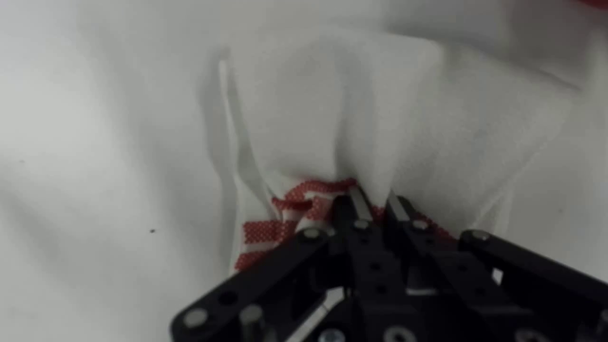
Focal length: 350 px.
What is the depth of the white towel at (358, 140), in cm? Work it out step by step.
True span ~ 14.5 cm
Endpoints: (231, 151), (561, 124)
Span in the image = sqrt((561 - 231)**2 + (151 - 124)**2) = 331 px
Depth = focal length * true span / span in the image = 350 * 14.5 / 331 = 15.3 cm
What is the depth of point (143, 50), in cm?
15.3
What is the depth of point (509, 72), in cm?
14.7
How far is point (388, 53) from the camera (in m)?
0.139
